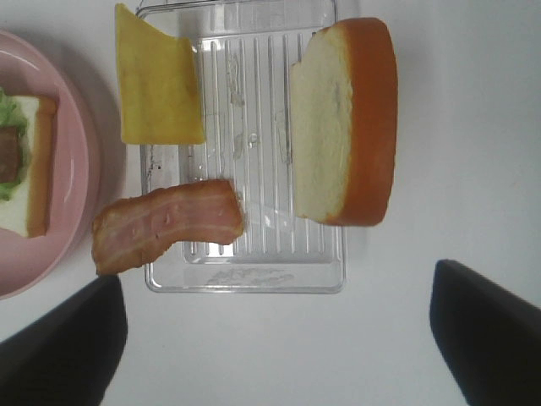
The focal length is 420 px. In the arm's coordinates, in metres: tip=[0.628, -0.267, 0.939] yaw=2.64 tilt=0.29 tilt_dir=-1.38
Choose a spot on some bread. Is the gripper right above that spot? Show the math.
Bread: pixel (344, 84)
Spot straight below the gripper: (306, 212)
Gap right in the image: about 0.018 m
Gap up in the image: about 0.067 m
Image right, in the arm's axes = (cos(yaw), sin(yaw)) = (cos(2.64), sin(2.64)) = (-0.877, 0.481)
Image up, in the arm's axes = (-sin(yaw), cos(yaw)) = (-0.481, -0.877)
Move = gap right * image right + gap up * image up = 0.018 * (-0.877, 0.481) + 0.067 * (-0.481, -0.877) = (-0.048, -0.050) m
New position = tip + move = (0.628, -0.267) + (-0.048, -0.050) = (0.580, -0.317) m
Distance to move = sqrt((-0.048)^2 + (-0.050)^2) = 0.069 m
Lined up (within 0.02 m)? 0.069 >= 0.02, so no
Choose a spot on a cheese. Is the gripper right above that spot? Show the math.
Cheese: pixel (161, 109)
Spot straight below the gripper: (306, 212)
Gap right in the image: about -0.105 m
Gap up in the image: about 0.060 m
Image right, in the arm's axes = (cos(yaw), sin(yaw)) = (cos(2.64), sin(2.64)) = (-0.877, 0.481)
Image up, in the arm's axes = (-sin(yaw), cos(yaw)) = (-0.481, -0.877)
Move = gap right * image right + gap up * image up = -0.105 * (-0.877, 0.481) + 0.060 * (-0.481, -0.877) = (0.063, -0.103) m
New position = tip + move = (0.628, -0.267) + (0.063, -0.103) = (0.691, -0.370) m
Distance to move = sqrt(0.063^2 + (-0.103)^2) = 0.121 m
Lined up (within 0.02 m)? 0.121 >= 0.02, so no
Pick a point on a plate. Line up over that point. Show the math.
Plate: pixel (27, 72)
Spot straight below the gripper: (306, 212)
Gap right in the image: about -0.228 m
Gap up in the image: about 0.089 m
Image right, in the arm's axes = (cos(yaw), sin(yaw)) = (cos(2.64), sin(2.64)) = (-0.877, 0.481)
Image up, in the arm's axes = (-sin(yaw), cos(yaw)) = (-0.481, -0.877)
Move = gap right * image right + gap up * image up = -0.228 * (-0.877, 0.481) + 0.089 * (-0.481, -0.877) = (0.157, -0.188) m
New position = tip + move = (0.628, -0.267) + (0.157, -0.188) = (0.785, -0.455) m
Distance to move = sqrt(0.157^2 + (-0.188)^2) = 0.245 m
Lined up before moving (within 0.02 m)? 0.245 >= 0.02, so no
